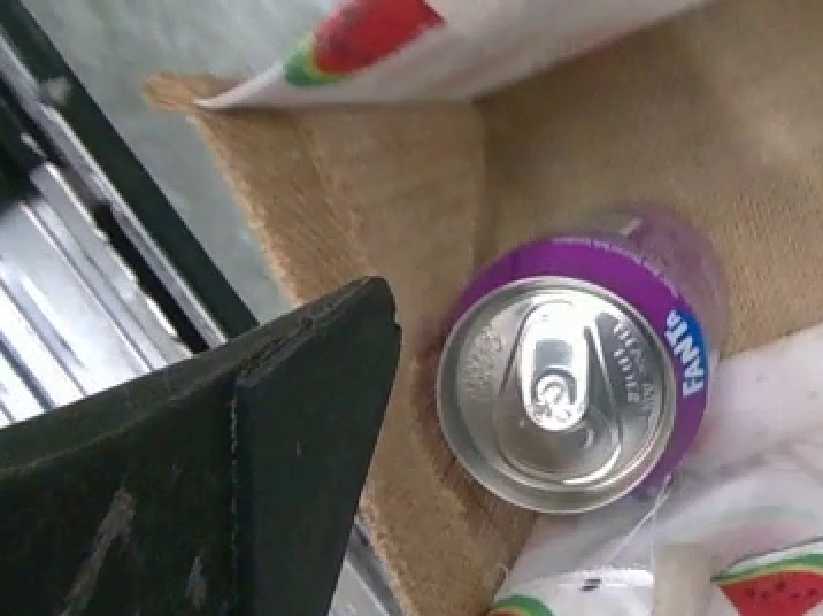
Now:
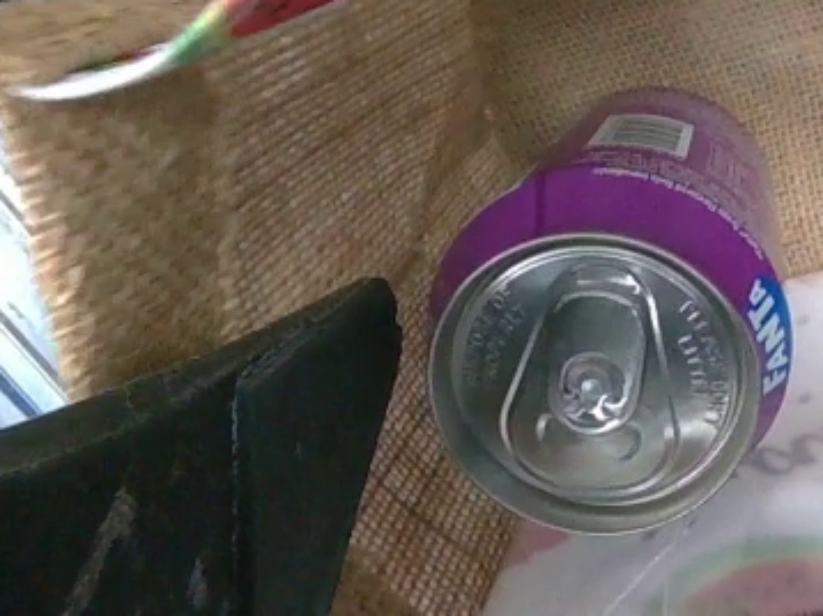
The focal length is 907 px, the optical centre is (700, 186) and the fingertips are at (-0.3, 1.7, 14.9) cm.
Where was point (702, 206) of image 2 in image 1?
[631, 260]
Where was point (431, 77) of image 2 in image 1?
[460, 177]
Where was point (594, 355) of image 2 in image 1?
[555, 368]
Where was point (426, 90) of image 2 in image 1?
[459, 186]
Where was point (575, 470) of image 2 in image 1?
[546, 461]
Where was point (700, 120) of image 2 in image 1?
[653, 218]
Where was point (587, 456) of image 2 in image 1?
[554, 449]
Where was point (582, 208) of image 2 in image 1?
[544, 261]
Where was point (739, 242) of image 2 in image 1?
[658, 284]
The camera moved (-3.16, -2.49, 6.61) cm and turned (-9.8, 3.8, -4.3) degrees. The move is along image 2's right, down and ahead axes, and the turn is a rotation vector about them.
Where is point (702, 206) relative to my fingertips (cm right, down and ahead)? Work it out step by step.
In image 1: (631, 260)
Lens distortion: small
Without the rotation = (631, 260) rotated by (9.8, -3.8, 4.3) degrees = (570, 97)
Shift in x = 570 - 702 = -132 px
Pixels from centre = 570 - 700 = -130 px
Depth = (focal length * move right - pixels from centre * move ahead) / shift = (907 * (-3.16) - (-130) * 6.61) / (-132) = (-2866.12 - (-859.3)) / (-132) = -2006.82 / (-132) = 15.2 cm
Right of the camera = (x - centre x) * depth / focal length = (702 - 700) * 15.2 / 907 = 0.0 cm
Down from the camera = (y - centre y) * depth / focal length = (206 - 186) * 15.2 / 907 = 0.3 cm
From the fingertips = (right, down, depth) - fingertips = (0.0, 0.3, 15.2) - (-0.3, 1.7, 14.9) = (0.3, -1.4, 0.3) cm
Would closing now pinch that exact spot? maybe
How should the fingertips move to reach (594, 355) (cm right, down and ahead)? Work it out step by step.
In image 1: (555, 368)
Lens distortion: small
Without the rotation = (555, 368) rotated by (9.8, -3.8, 4.3) degrees = (488, 198)
Shift in y = 198 - 355 = -157 px
Pixels from centre = 198 - 186 = 12 px
Depth = (focal length * move down - pixels from centre * move ahead) / shift = (907 * (-2.49) - 12 * 6.61) / (-157) = (-2258.43 - 79.32) / (-157) = -2337.75 / (-157) = 14.9 cm
Right of the camera = (x - centre x) * depth / focal length = (594 - 700) * 14.9 / 907 = -1.7 cm
Down from the camera = (y - centre y) * depth / focal length = (355 - 186) * 14.9 / 907 = 2.8 cm
From the fingertips = (right, down, depth) - fingertips = (-1.7, 2.8, 14.9) - (-0.3, 1.7, 14.9) = (-1.4, 1.1, 0.0) cm
Would closing now pinch that exact spot? yes
